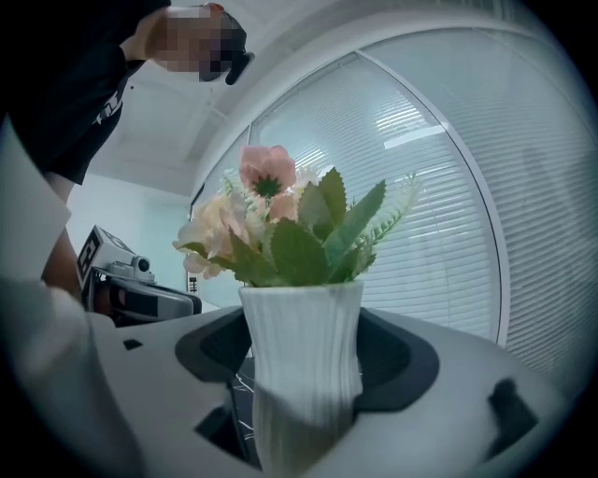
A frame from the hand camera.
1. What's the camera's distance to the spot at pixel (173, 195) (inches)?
about 81.8 in
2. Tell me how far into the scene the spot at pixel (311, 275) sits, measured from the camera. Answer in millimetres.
about 60 mm
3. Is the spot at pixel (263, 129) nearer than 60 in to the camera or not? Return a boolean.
true
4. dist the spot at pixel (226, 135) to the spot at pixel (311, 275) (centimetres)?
about 221.0 cm
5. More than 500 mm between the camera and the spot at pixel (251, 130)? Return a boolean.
true
